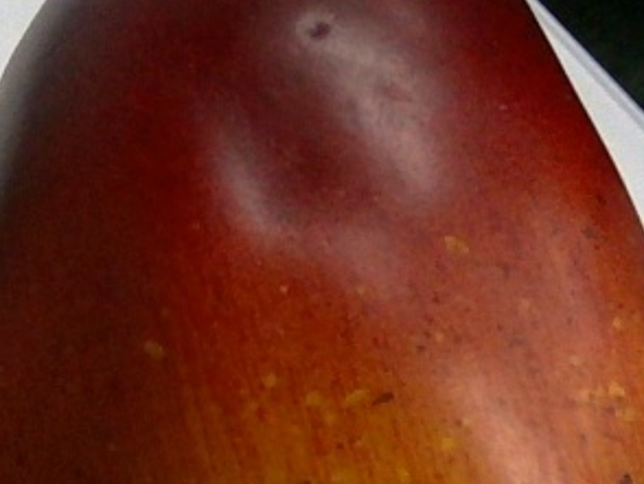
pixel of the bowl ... bowl not found
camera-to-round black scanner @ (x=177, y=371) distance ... not in the image
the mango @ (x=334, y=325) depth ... 2.4 inches
